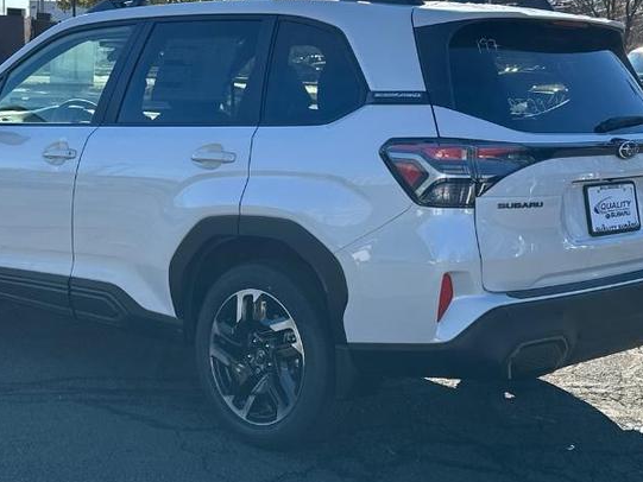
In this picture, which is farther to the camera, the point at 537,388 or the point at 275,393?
the point at 537,388

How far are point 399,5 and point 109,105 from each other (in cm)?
154

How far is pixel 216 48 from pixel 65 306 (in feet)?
4.77

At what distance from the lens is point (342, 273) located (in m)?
4.08

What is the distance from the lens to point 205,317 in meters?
4.60

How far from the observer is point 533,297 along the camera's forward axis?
398 cm

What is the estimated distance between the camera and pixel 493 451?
4.58 m

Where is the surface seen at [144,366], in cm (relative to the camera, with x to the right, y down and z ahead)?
(-92, 65, 568)

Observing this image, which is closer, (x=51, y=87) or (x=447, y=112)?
(x=447, y=112)

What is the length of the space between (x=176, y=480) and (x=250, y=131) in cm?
141

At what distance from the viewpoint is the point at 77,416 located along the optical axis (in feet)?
15.9

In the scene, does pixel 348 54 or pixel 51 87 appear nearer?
pixel 348 54

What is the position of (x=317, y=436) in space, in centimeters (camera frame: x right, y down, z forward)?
(-2, 78, 439)

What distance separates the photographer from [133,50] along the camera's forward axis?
5061mm

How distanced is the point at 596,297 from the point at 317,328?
107cm

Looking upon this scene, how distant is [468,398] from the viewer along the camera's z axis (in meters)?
5.24

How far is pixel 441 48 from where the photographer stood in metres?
4.11

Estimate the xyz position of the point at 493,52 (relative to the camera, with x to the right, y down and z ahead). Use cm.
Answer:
(67, -73, 423)

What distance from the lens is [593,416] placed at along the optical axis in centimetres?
505

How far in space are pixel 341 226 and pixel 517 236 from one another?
0.64 m

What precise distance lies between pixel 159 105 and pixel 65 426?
4.84ft
